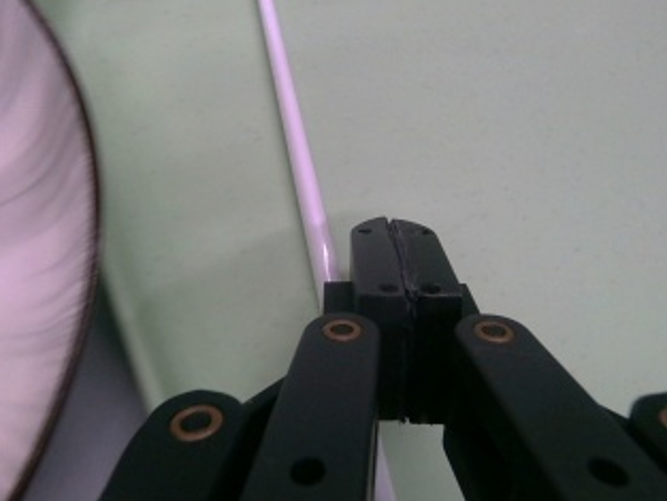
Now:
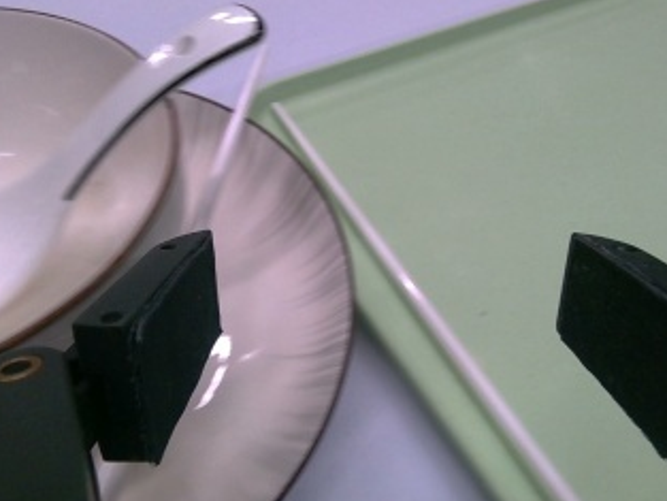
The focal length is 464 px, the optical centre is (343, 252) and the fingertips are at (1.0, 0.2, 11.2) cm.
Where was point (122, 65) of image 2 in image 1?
out of view
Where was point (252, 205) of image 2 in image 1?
out of view
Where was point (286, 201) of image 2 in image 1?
[43, 142]
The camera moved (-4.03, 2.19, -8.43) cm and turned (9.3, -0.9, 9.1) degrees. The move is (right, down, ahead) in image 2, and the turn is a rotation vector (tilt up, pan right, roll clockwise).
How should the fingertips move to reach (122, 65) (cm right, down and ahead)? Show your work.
In image 1: out of view, so can't triangulate
Depth by eye ~ 14.1 cm
Right of the camera = (x - centre x) * depth / focal length = (122 - 343) * 14.1 / 464 = -6.7 cm
Down from the camera = (y - centre y) * depth / focal length = (65 - 252) * 14.1 / 464 = -5.7 cm
From the fingertips = (right, down, depth) - fingertips = (-6.7, -5.7, 14.1) - (1.0, 0.2, 11.2) = (-7.7, -5.9, 2.9) cm
Would the fingertips close on that exact spot? no
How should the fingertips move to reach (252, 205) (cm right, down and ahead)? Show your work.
In image 1: out of view, so can't triangulate
Depth by eye ~ 18.4 cm
Right of the camera = (x - centre x) * depth / focal length = (252 - 343) * 18.4 / 464 = -3.6 cm
Down from the camera = (y - centre y) * depth / focal length = (205 - 252) * 18.4 / 464 = -1.9 cm
From the fingertips = (right, down, depth) - fingertips = (-3.6, -1.9, 18.4) - (1.0, 0.2, 11.2) = (-4.6, -2.1, 7.2) cm
Would the fingertips close on that exact spot? no
